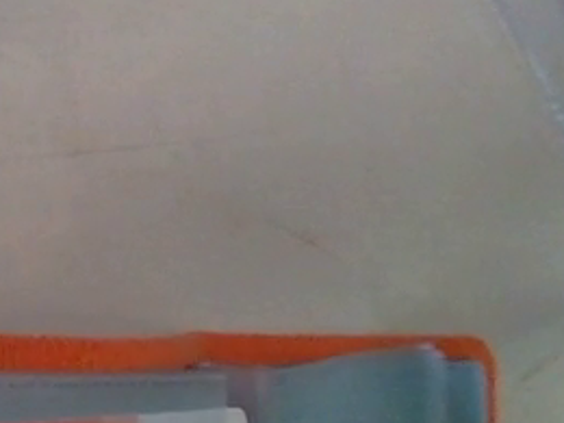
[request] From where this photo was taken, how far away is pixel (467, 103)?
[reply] I'd estimate 17.7 cm.
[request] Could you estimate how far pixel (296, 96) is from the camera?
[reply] It's about 14.8 cm away.
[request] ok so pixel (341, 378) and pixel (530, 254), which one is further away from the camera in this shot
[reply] That's pixel (530, 254).
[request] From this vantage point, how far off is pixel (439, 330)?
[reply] It's roughly 16.7 cm from the lens.
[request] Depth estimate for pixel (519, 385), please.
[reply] That's 18.1 cm.
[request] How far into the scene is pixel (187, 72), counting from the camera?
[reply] It's about 13.4 cm away.
